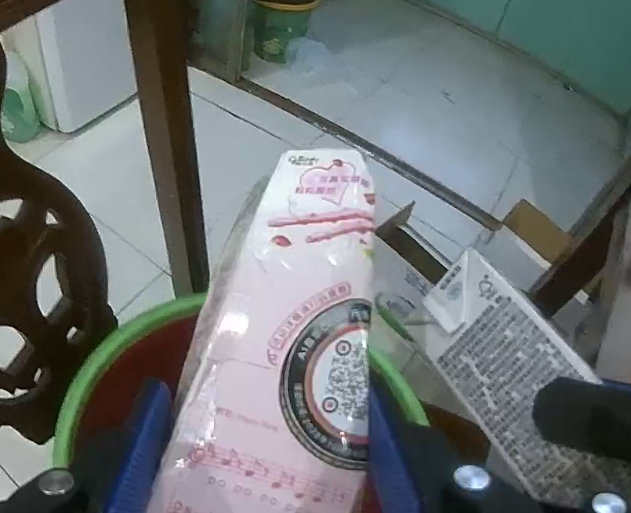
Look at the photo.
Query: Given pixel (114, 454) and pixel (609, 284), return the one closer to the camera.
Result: Pixel (114, 454).
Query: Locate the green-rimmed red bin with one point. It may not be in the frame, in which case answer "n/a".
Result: (81, 394)
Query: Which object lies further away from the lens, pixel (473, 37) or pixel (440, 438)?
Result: Pixel (473, 37).
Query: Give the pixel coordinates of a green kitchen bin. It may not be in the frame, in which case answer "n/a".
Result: (285, 17)
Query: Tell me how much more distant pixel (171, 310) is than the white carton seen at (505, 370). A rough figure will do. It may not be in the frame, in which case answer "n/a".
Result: 183 mm.
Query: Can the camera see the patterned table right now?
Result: No.
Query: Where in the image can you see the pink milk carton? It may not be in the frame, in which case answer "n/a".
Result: (285, 425)
